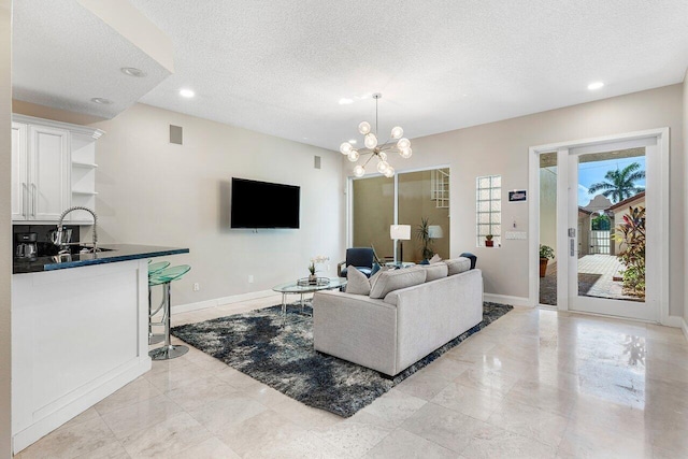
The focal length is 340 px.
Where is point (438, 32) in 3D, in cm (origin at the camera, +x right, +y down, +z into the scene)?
(81, -170, 292)

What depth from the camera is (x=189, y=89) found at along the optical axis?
162 inches

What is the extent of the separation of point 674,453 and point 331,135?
565cm

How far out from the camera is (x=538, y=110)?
16.1 ft

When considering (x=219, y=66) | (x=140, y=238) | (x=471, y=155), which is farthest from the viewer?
(x=471, y=155)

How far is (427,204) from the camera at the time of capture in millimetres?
6664

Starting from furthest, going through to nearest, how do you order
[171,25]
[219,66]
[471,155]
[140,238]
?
[471,155]
[140,238]
[219,66]
[171,25]

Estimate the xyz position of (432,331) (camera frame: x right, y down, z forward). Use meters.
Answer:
(0.83, 0.95, 3.15)

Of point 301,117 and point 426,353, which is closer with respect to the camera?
point 426,353

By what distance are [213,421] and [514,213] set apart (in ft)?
16.1

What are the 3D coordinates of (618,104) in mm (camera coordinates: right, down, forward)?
(3584, -1627, 4402)

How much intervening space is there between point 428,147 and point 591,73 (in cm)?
279

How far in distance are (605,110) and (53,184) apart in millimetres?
6662

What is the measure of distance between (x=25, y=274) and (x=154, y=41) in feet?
6.64

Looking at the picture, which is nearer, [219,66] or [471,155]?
[219,66]

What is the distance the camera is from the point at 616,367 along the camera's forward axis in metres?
2.91

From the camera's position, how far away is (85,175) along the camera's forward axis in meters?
3.90

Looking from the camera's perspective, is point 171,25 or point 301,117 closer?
point 171,25

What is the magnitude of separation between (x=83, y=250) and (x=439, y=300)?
3378 millimetres

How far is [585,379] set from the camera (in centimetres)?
268

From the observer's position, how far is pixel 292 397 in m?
2.41

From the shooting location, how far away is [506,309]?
4957mm

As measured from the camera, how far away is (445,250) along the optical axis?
631 cm
